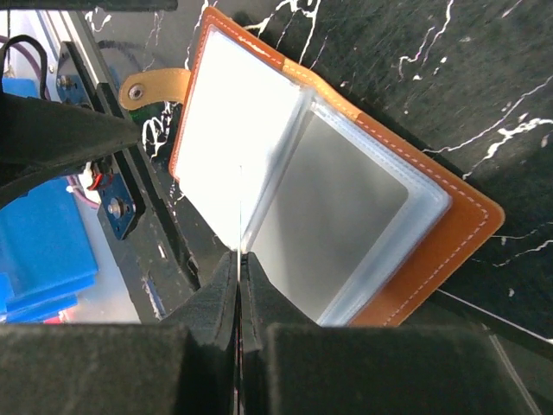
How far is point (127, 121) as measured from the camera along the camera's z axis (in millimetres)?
221

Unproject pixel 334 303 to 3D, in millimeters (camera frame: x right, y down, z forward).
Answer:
(25, 42, 166)

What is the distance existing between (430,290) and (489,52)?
78 mm

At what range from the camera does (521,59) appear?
10.8 centimetres

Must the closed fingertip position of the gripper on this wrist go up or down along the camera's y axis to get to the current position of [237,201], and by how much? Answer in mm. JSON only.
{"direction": "up", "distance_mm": 24}

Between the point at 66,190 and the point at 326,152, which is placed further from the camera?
the point at 66,190

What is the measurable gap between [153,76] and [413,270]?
0.551 feet

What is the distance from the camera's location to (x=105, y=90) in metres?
0.320

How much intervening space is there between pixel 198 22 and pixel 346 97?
0.348ft

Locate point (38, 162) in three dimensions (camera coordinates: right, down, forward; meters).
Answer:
(-0.122, -0.023, 0.181)

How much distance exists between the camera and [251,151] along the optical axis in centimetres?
17.3

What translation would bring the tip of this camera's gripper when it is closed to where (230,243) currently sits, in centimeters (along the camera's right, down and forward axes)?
(-1.0, -0.1, 5.3)

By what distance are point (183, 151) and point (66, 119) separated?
2.69 inches

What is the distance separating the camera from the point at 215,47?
0.176 meters

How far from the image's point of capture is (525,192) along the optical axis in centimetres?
11.3

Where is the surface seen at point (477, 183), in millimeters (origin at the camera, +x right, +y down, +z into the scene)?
(62, -7, 122)

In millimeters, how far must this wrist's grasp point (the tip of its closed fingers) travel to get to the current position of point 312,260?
39

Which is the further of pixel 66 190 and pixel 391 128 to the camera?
pixel 66 190

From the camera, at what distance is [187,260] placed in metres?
0.292

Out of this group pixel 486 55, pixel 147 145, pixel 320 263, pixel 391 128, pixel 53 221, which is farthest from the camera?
pixel 53 221

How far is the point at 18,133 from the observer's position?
186 mm

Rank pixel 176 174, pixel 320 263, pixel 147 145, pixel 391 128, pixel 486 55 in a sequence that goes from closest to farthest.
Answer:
1. pixel 486 55
2. pixel 391 128
3. pixel 320 263
4. pixel 176 174
5. pixel 147 145

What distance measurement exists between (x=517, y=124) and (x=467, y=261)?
4.5cm

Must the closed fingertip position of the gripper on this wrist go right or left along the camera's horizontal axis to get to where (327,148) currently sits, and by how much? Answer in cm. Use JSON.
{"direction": "right", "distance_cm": 3.4}

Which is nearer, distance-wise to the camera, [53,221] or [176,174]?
[176,174]

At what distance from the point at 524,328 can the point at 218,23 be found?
0.561 feet

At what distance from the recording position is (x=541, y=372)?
12.0 centimetres
